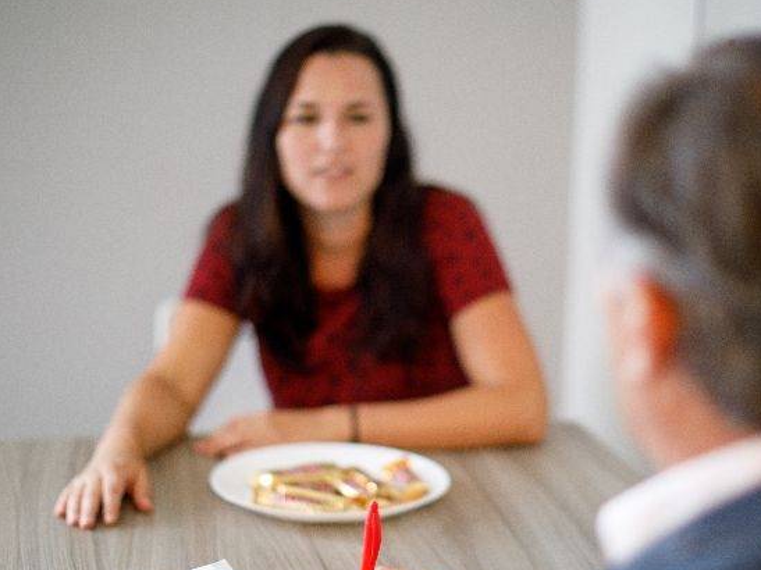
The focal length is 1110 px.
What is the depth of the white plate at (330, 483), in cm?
163.8
